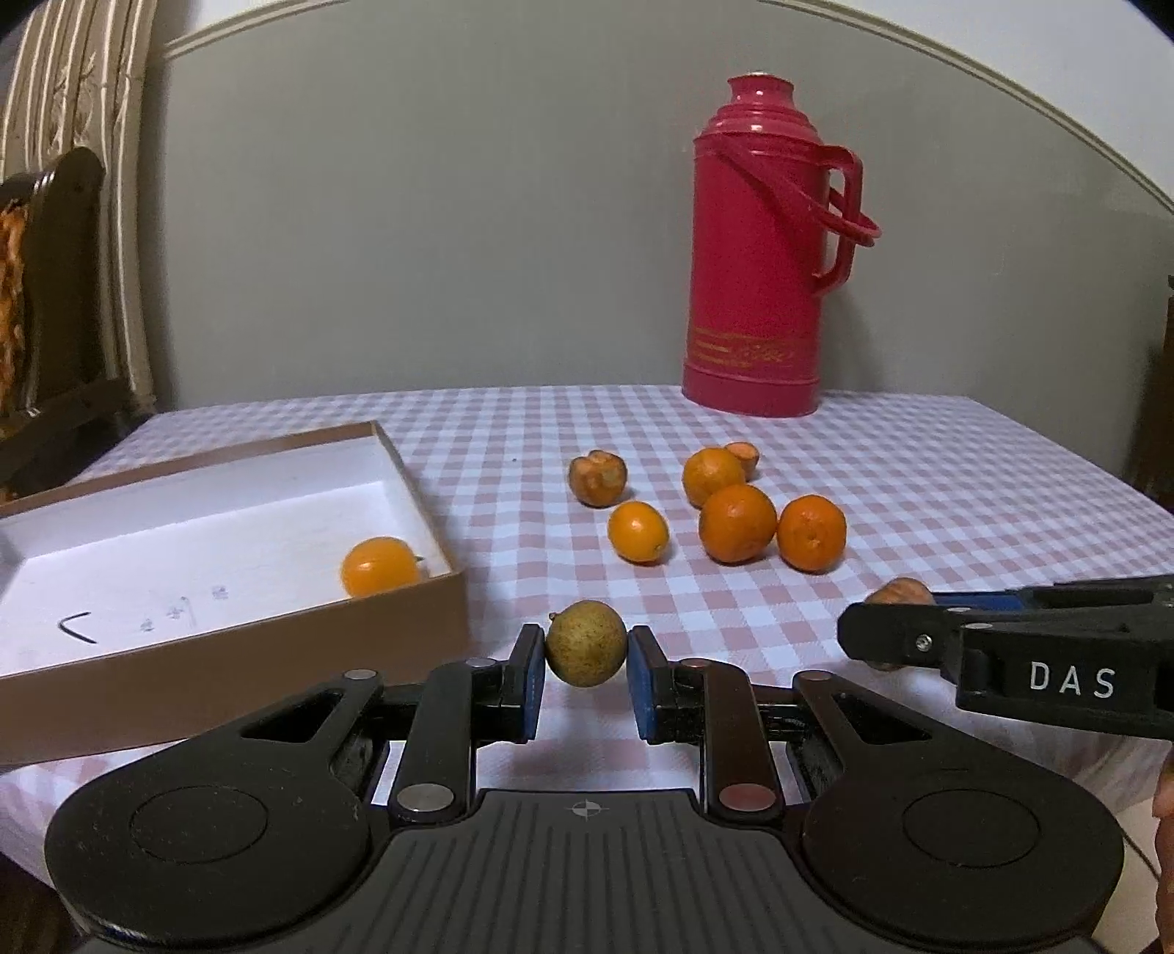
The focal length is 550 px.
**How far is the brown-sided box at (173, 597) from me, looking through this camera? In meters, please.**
Around 0.229 meters.

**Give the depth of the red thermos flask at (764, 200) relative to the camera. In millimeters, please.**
It's about 433 millimeters away.

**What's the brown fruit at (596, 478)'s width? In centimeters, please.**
Approximately 3.6 centimeters.

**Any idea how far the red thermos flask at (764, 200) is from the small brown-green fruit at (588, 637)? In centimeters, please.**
Best guess: 46.2 centimeters.

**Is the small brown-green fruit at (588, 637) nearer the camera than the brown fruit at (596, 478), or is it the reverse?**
Closer: the small brown-green fruit

